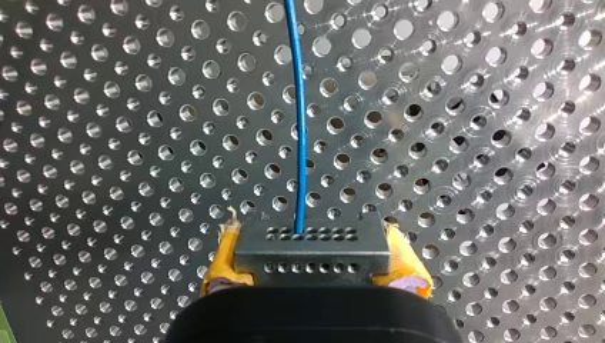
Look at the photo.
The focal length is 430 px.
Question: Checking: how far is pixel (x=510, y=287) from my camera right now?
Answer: It's 245 millimeters away.

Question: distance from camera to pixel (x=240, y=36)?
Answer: The depth is 219 millimeters.

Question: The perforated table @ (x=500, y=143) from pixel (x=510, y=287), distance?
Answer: Straight line: 85 millimeters.

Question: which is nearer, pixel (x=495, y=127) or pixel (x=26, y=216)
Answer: Pixel (x=495, y=127), I think.

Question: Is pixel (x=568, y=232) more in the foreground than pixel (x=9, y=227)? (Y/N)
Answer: Y

